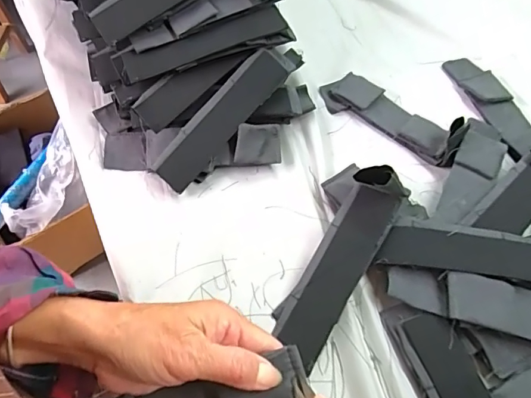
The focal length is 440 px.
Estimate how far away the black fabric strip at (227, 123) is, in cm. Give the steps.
Edge pixels: (291, 48), (167, 184)
Actual span ~ 20.4 cm
Span in pixels = sqrt((291 - 167)**2 + (184 - 48)**2) = 184 px
Distance from the camera = focal length * actual span / span in pixels = 440 * 20.4 / 184 = 48.8 cm
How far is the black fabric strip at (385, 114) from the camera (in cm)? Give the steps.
Edge pixels: (321, 86), (447, 151)
Actual span ~ 17.2 cm
Span in pixels = sqrt((447 - 321)**2 + (151 - 86)**2) = 142 px
Distance from the camera = focal length * actual span / span in pixels = 440 * 17.2 / 142 = 53.3 cm
